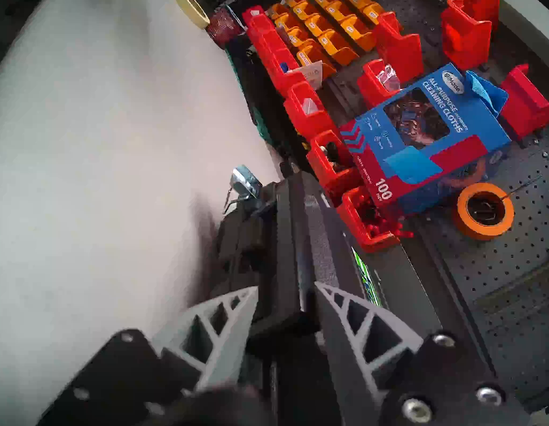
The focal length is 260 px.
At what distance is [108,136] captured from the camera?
0.674ft

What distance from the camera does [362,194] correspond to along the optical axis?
1.495ft

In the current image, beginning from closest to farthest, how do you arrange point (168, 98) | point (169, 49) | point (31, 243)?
1. point (31, 243)
2. point (168, 98)
3. point (169, 49)

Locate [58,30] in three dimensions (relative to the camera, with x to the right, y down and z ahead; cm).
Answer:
(-20.7, -17.4, 19.7)

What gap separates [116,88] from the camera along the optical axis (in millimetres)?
243

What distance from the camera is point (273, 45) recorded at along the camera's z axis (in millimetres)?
685

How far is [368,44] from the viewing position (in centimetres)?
67.4

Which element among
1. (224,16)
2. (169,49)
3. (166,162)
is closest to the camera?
(166,162)

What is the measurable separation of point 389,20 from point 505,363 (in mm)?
796

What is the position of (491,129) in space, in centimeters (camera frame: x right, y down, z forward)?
(33.9, -13.2, 35.2)

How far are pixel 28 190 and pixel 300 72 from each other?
605 mm

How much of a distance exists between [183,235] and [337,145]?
0.417 metres

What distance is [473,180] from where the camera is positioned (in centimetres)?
44.9

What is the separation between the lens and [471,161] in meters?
0.365

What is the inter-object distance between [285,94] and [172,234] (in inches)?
21.00

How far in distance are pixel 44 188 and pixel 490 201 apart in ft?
2.195

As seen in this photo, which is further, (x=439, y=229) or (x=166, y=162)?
(x=439, y=229)

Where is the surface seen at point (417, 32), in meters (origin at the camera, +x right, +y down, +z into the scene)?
(0.404, -0.518, 0.653)

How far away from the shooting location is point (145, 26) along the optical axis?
36.5 centimetres

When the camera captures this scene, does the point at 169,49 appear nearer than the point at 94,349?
No

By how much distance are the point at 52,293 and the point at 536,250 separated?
0.715 meters

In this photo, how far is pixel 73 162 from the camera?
166 mm
